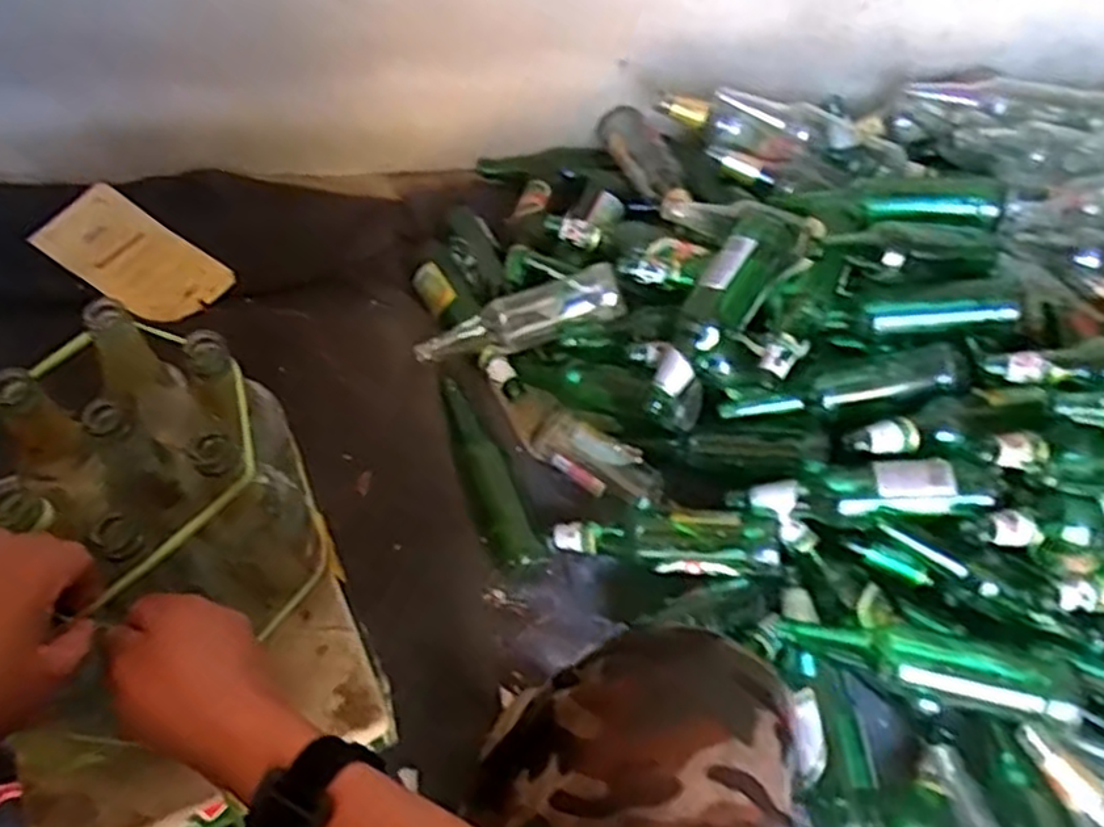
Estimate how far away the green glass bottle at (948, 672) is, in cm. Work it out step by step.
Edges: (776, 631), (1079, 697)
True span: about 30.6 cm
Span in pixels = sqrt((1079 - 776)^2 + (697 - 631)^2) = 310 px
Focal length: about 880 px
Depth = focal length * true span / span in pixels = 880 * 30.6 / 310 = 86.9 cm
